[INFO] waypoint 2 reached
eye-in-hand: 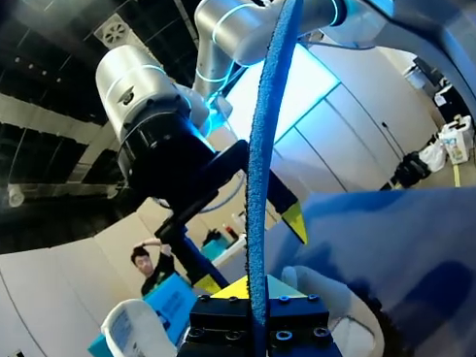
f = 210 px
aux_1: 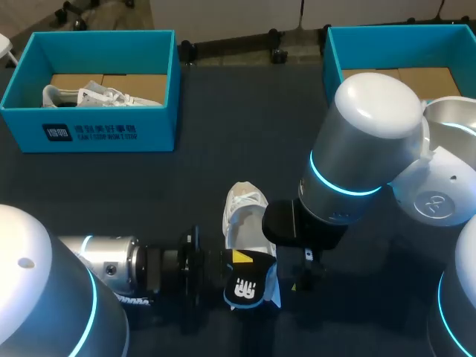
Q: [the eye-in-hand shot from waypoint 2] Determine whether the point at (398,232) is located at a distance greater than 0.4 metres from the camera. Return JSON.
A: {"value": false}
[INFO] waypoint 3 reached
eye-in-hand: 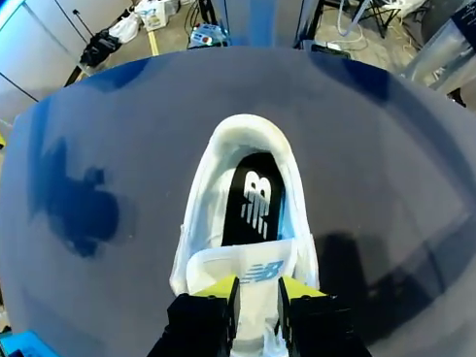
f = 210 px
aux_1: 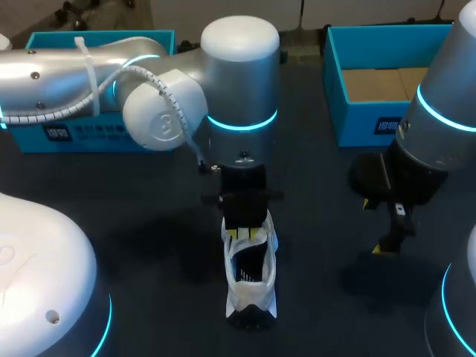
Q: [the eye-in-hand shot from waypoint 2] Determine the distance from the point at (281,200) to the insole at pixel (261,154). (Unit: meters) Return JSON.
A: {"value_m": 0.109}
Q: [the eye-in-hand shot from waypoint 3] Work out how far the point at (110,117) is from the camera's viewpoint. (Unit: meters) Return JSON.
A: {"value_m": 0.290}
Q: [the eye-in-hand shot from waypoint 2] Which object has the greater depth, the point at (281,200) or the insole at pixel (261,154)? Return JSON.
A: {"value": "point at (281,200)"}
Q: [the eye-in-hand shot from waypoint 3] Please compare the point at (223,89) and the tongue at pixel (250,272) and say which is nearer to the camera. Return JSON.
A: {"value": "tongue at pixel (250,272)"}
